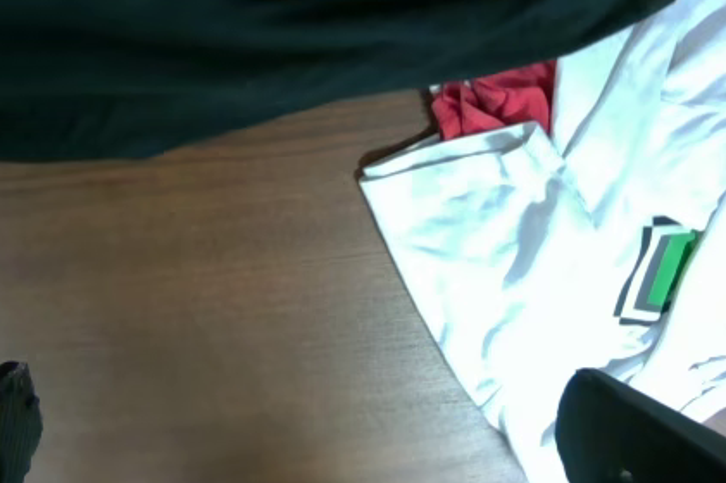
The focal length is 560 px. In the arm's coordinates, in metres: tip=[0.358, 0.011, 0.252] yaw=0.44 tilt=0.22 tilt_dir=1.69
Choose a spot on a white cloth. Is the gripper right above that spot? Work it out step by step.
White cloth: pixel (702, 138)
Going straight down, the gripper lands at: (270, 152)
Offset right in the picture ≈ 0.263 m
Offset up in the picture ≈ 0.011 m
Picture right, in the arm's axes = (cos(yaw), sin(yaw)) = (cos(0.44), sin(0.44)) = (0.905, 0.426)
Picture up, in the arm's axes = (-sin(yaw), cos(yaw)) = (-0.426, 0.905)
Move = offset right * picture right + offset up * picture up = 0.263 * (0.905, 0.426) + 0.011 * (-0.426, 0.905) = (0.233, 0.122) m
Target = tip + move = (0.358, 0.011) + (0.233, 0.122) = (0.591, 0.133) m
Length of the move = sqrt(0.233^2 + 0.122^2) = 0.263 m
Lined up (within 0.02 m)? 0.263 >= 0.02, so no
